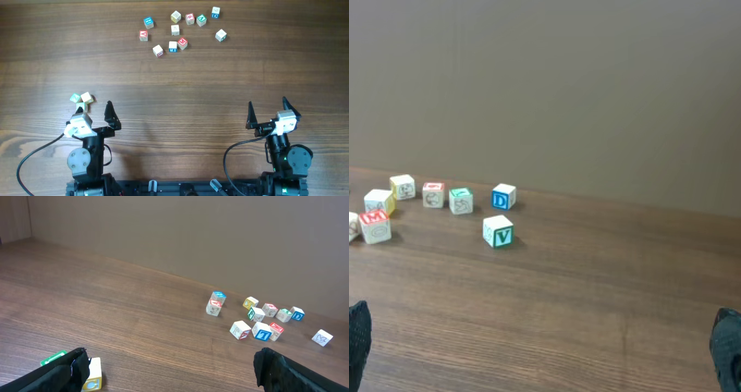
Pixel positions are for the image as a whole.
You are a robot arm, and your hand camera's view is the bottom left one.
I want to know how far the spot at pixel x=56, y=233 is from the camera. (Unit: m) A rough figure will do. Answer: 0.59 meters.
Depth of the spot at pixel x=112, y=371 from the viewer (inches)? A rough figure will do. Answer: 10 inches.
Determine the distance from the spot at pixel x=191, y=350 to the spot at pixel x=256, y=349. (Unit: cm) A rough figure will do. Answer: 16 centimeters.
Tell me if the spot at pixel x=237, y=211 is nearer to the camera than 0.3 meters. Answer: No.
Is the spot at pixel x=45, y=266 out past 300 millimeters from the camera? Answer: Yes.
